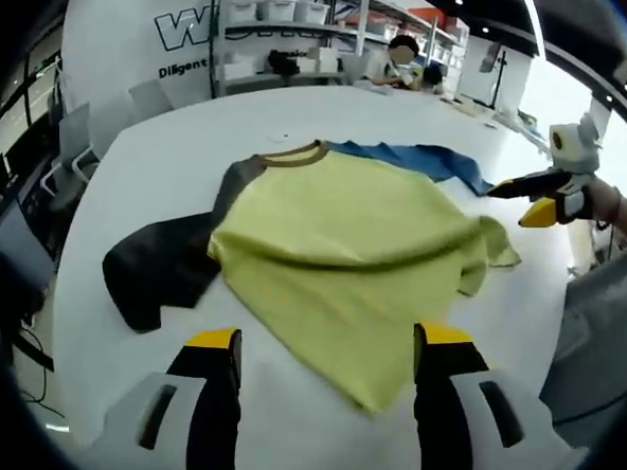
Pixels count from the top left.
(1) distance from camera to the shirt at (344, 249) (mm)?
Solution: 222 mm.
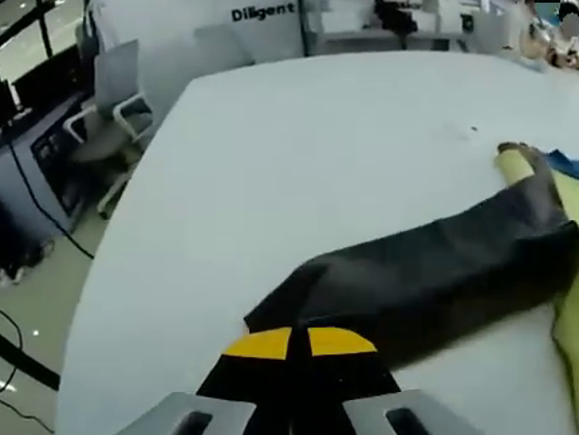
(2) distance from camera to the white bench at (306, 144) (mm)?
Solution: 342 mm.
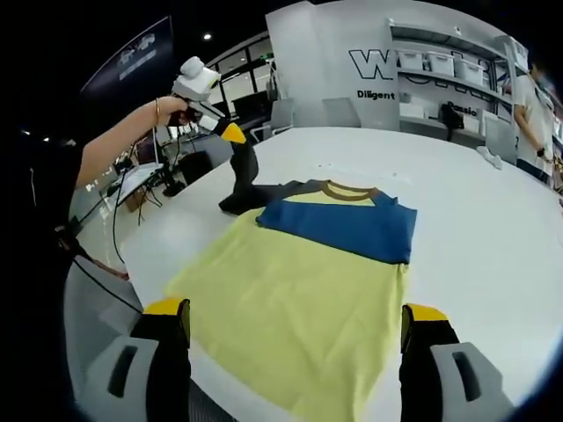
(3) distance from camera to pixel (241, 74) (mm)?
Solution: 2909 mm.
